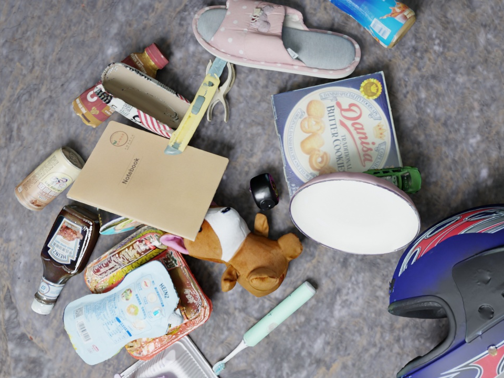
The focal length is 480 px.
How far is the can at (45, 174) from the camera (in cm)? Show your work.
Edges: (22, 205), (78, 153)
Actual size ≈ 13.2 cm
Apparent size = √((78 - 22)² + (205 - 153)²) = 76 px
Depth = focal length · actual size / apparent size = 480 · 13.2 / 76 = 83.4 cm
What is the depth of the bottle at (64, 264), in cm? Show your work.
Edges: (85, 208), (39, 313)
Actual size ≈ 20.1 cm
Apparent size = √((85 - 39)² + (313 - 208)²) = 115 px
Depth = focal length · actual size / apparent size = 480 · 20.1 / 115 = 83.9 cm
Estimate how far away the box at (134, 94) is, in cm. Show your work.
Edges: (101, 74), (181, 121)
Actual size ≈ 14.9 cm
Apparent size = √((181 - 101)² + (121 - 74)²) = 93 px
Depth = focal length · actual size / apparent size = 480 · 14.9 / 93 = 76.9 cm
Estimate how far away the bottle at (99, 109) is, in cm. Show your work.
Edges: (80, 118), (160, 51)
Actual size ≈ 17.6 cm
Apparent size = √((160 - 80)² + (118 - 51)²) = 104 px
Depth = focal length · actual size / apparent size = 480 · 17.6 / 104 = 81.2 cm
